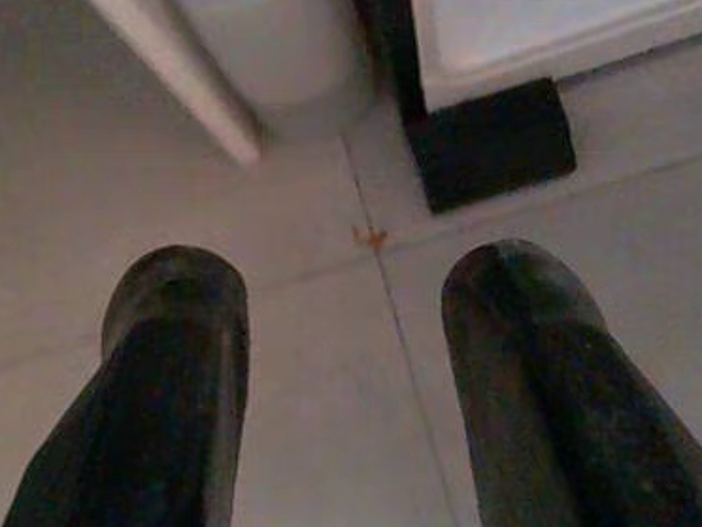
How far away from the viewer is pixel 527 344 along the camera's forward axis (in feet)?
0.25

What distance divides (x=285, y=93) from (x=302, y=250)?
5.62 inches

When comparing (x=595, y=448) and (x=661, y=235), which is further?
(x=661, y=235)

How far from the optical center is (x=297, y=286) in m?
0.59

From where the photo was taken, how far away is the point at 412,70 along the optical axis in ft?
1.56

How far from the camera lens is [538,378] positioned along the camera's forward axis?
72mm

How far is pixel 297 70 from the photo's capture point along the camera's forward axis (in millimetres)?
470

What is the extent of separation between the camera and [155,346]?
0.238 feet

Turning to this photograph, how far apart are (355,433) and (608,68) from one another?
0.33 metres

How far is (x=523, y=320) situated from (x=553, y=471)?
19 millimetres

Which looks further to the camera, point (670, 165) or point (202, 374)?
point (670, 165)

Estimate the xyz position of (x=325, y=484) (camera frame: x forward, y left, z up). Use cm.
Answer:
(56.3, 2.0, -16.3)

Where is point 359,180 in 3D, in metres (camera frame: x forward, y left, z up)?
(0.594, -0.005, 0.065)

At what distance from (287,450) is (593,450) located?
527 millimetres

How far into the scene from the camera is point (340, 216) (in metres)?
0.59

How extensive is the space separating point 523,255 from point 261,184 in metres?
0.53

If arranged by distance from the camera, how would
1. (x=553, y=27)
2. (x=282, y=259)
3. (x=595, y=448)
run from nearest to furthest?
(x=595, y=448), (x=553, y=27), (x=282, y=259)

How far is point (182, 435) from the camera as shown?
6.3 centimetres

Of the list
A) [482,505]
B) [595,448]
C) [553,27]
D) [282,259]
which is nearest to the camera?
[595,448]

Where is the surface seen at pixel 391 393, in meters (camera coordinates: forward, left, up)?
(0.566, -0.029, -0.096)

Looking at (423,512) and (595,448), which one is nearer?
(595,448)

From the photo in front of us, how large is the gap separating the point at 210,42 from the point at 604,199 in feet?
1.01

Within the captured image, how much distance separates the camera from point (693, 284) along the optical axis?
0.55m
